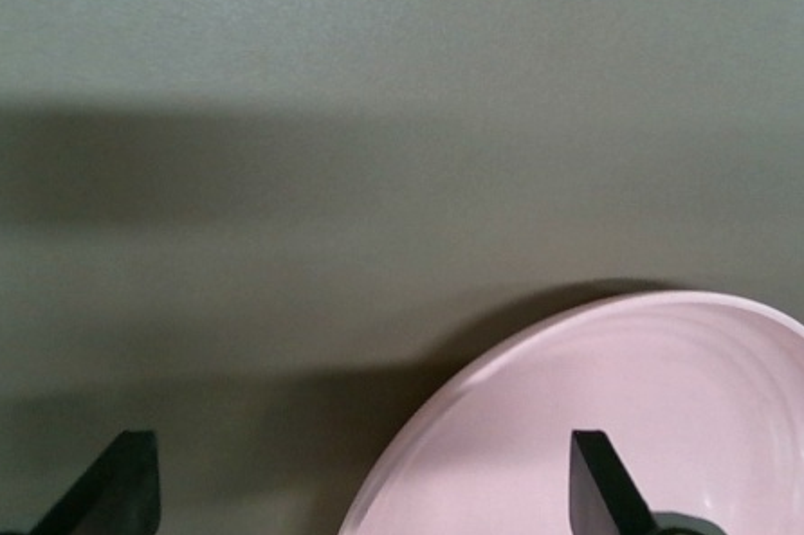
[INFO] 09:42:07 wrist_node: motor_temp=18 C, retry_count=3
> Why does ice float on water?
Ice is less dense than liquid water because water expands as it freezes.
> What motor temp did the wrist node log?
18 C
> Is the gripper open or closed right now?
It's open, with a wide gap between the two fingers.
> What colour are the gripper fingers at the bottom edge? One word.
Black
> The pink plate at (675, 445) sideways from the fingers: how far? In mm, please.
I'd say 101 mm right.
> How far in front of the end effector tip, along its axis, is the pink plate at (675, 445)? In mm, please.
Looks like 69 mm.
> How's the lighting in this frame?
It's fairly dim, with soft shadows across the grey surface.
